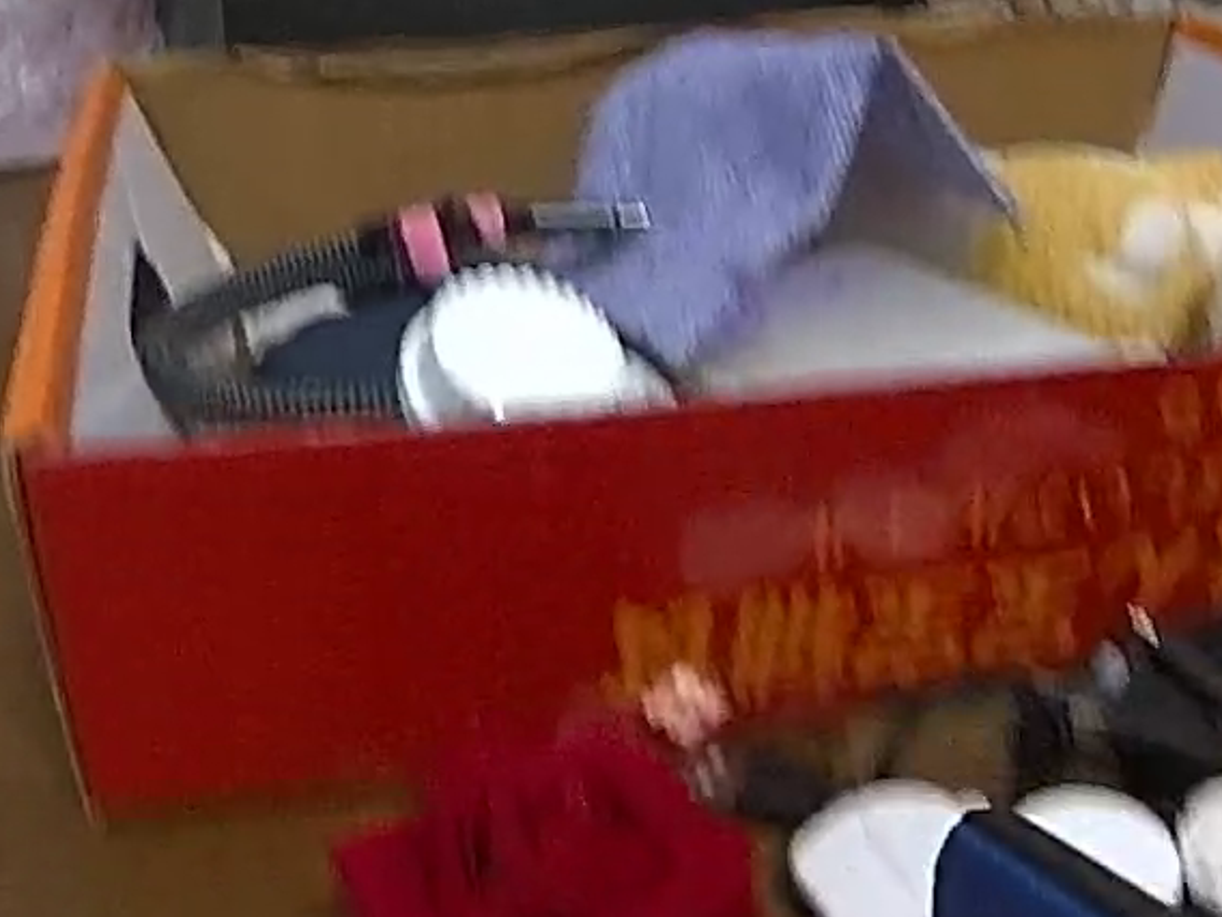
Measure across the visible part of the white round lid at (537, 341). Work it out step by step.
Real size ~ 4.0 cm
Opposite edges: (400, 352), (617, 335)
Apparent size = sqrt((617 - 400)**2 + (352 - 335)**2) = 218 px
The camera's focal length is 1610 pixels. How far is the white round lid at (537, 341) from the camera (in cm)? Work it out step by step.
Depth = focal length * real size / apparent size = 1610 * 4.0 / 218 = 29.5 cm
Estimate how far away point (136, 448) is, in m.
0.23
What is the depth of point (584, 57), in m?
0.44
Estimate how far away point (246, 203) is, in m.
0.45
